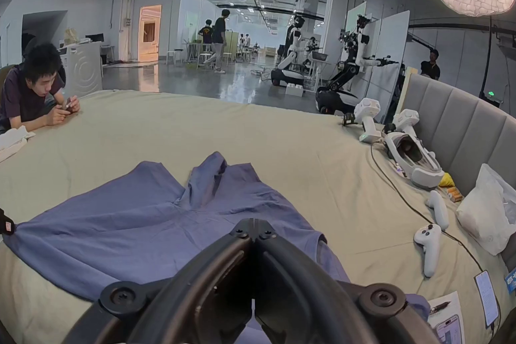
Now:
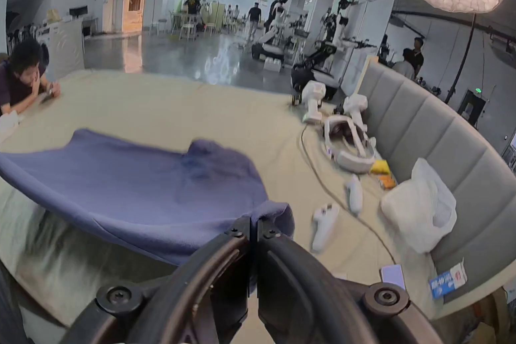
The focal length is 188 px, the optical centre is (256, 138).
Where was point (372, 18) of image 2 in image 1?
[388, 34]
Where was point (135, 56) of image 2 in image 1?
[151, 85]
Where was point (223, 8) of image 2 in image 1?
[236, 36]
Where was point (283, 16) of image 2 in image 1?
[300, 40]
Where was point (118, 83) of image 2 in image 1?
[145, 102]
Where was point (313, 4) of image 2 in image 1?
[324, 27]
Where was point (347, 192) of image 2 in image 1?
[431, 209]
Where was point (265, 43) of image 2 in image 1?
[284, 69]
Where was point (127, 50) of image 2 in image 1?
[143, 79]
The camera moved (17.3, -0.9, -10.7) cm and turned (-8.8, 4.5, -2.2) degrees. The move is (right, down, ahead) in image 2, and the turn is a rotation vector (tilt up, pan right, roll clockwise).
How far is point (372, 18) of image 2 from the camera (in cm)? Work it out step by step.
Same point in image 1: (388, 34)
Lens distortion: too large to triangulate
Depth by eye ≈ 214.1 cm
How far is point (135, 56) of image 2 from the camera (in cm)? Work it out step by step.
Same point in image 1: (151, 85)
Lens distortion: too large to triangulate
Depth by eye ≈ 288.8 cm
